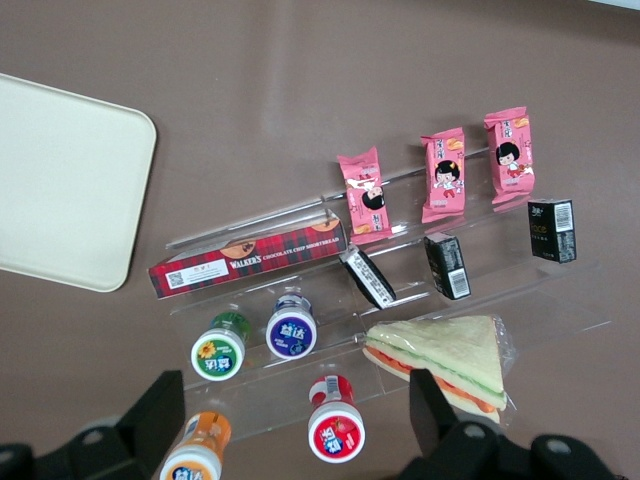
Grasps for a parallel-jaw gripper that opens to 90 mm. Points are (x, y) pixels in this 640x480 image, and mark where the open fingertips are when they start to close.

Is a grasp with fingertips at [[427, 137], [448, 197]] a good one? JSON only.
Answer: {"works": false, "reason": "finger_hits_object"}

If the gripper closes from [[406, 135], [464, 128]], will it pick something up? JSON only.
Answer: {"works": false, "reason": "off_balance"}

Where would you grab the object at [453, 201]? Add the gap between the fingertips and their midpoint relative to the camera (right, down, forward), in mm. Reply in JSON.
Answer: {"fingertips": [[410, 181], [467, 174]], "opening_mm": 82, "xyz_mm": [160, -87, 536]}

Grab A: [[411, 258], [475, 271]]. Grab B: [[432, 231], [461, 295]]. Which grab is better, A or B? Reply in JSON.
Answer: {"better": "A", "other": "blocked"}

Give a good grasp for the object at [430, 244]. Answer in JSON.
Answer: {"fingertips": [[418, 271], [469, 258]]}

